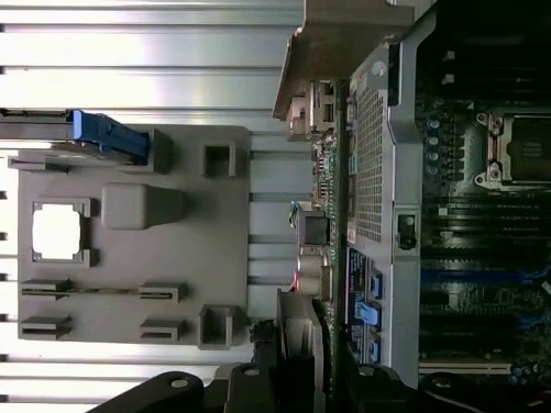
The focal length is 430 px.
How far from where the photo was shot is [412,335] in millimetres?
242

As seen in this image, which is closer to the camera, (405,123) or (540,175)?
(405,123)

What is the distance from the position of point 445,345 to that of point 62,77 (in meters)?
0.44

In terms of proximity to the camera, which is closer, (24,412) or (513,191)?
(513,191)

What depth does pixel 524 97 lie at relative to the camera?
0.39m

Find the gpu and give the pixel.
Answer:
(323,222)

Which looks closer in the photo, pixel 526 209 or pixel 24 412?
pixel 526 209

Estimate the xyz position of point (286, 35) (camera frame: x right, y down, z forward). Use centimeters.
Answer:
(1.0, -16.0, 40.6)

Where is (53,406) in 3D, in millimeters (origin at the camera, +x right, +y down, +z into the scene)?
(-218, 197, 416)

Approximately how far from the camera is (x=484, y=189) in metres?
0.39

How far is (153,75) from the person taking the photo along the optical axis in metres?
0.41

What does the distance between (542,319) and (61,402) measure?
18.19 inches

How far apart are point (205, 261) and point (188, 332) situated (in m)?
0.07

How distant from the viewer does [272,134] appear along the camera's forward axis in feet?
1.34

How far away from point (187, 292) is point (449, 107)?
11.55 inches

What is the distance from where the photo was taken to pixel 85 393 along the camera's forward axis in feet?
1.36

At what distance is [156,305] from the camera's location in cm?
40.5

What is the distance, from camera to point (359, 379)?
0.349 ft
